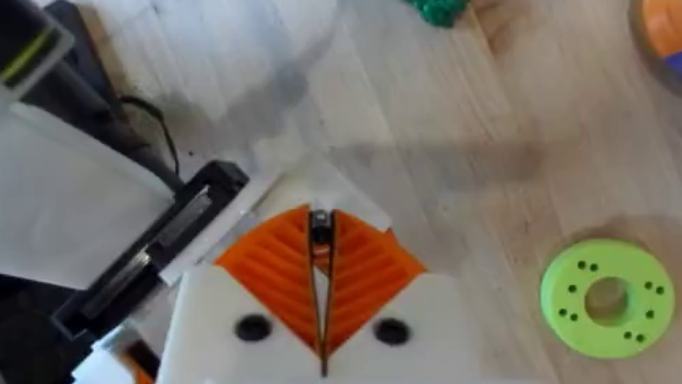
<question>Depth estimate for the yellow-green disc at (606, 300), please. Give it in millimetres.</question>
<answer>392 mm</answer>
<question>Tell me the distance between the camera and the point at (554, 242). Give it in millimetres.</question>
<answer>392 mm</answer>
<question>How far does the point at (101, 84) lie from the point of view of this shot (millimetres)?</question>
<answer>391 mm</answer>
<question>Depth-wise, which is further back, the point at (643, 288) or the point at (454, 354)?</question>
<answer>The point at (643, 288)</answer>
